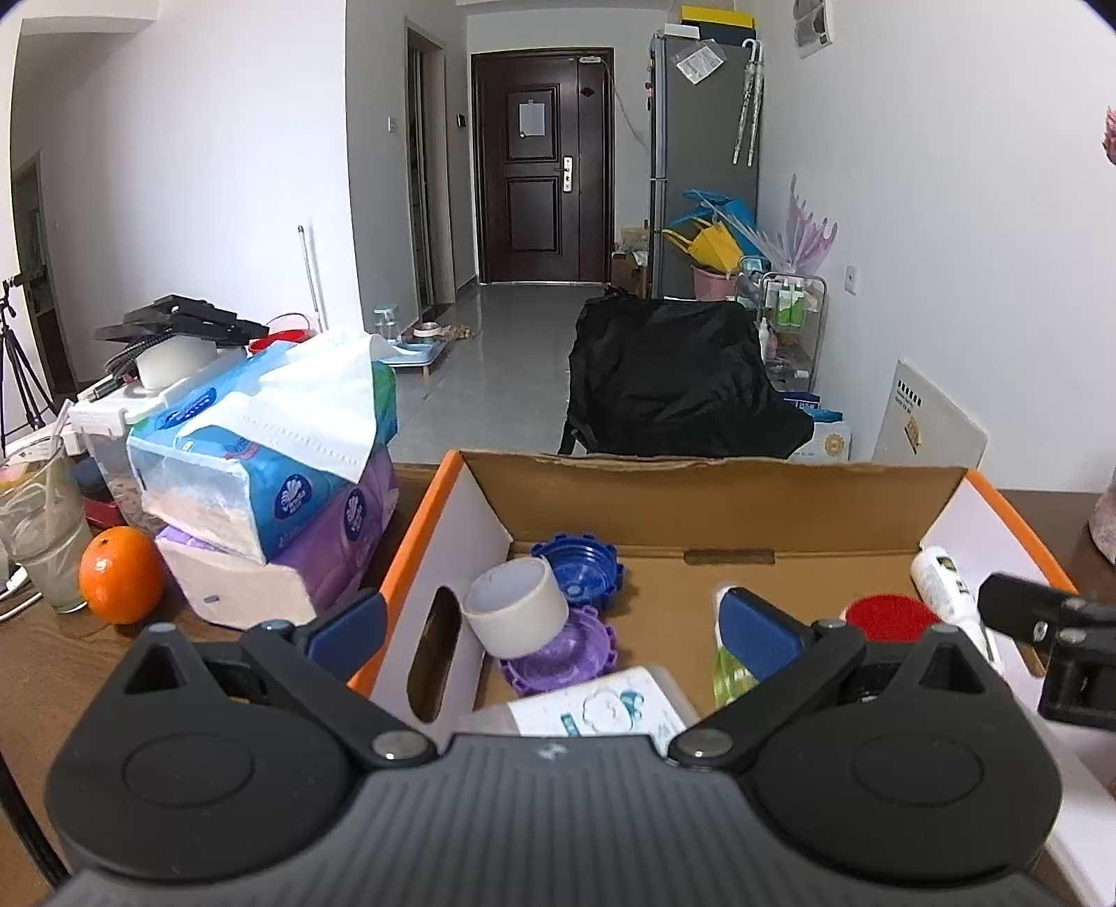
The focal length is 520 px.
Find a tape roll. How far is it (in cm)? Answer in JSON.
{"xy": [517, 605], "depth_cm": 21.8}
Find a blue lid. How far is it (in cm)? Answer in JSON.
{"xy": [577, 564], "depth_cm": 27.7}
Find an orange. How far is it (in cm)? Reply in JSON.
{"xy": [121, 585], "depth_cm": 22.6}
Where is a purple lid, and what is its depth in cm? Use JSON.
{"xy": [564, 655], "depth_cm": 22.4}
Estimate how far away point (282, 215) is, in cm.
214.4
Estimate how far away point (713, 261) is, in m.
2.213
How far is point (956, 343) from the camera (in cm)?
88.7
